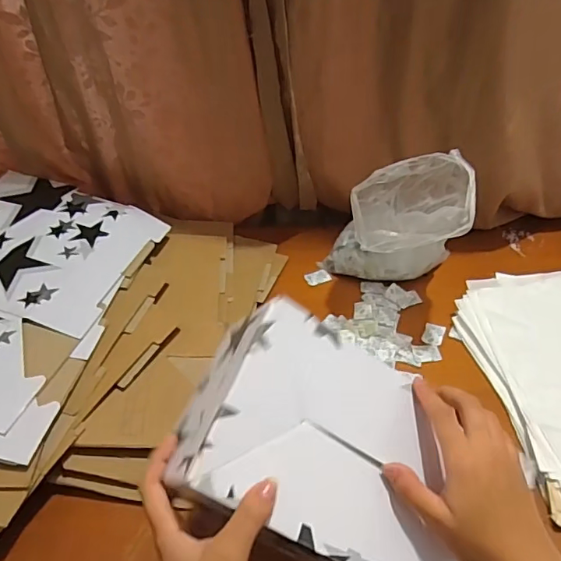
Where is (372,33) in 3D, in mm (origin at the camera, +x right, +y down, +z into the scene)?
(135, -363, 738)

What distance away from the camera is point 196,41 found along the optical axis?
0.738 meters

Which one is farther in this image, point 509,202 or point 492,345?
point 509,202

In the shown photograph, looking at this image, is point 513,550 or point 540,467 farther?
point 540,467

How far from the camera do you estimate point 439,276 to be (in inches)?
34.24

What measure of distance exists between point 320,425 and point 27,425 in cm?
39.3

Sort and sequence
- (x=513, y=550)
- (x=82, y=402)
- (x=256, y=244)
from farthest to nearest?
(x=256, y=244)
(x=82, y=402)
(x=513, y=550)

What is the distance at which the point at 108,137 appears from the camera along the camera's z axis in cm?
84.0

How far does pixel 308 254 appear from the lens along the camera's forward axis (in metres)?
0.927

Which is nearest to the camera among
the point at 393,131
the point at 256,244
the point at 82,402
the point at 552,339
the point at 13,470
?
the point at 13,470

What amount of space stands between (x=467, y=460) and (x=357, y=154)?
0.609 meters

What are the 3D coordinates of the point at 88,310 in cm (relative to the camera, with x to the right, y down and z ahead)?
(-27.0, 4.2, 70.4)

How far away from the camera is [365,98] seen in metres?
0.802

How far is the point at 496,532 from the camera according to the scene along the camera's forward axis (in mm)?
327

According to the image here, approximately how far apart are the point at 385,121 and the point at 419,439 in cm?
58.2

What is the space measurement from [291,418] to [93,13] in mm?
622

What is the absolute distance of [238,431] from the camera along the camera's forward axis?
334 mm

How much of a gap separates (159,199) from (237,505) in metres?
0.717

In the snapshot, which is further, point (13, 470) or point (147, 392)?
point (147, 392)

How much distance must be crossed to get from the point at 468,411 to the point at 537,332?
1.360 ft

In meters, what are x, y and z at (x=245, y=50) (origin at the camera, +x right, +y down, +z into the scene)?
(-0.051, -0.337, 0.734)

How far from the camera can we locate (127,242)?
0.804m

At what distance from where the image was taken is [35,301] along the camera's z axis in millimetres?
701
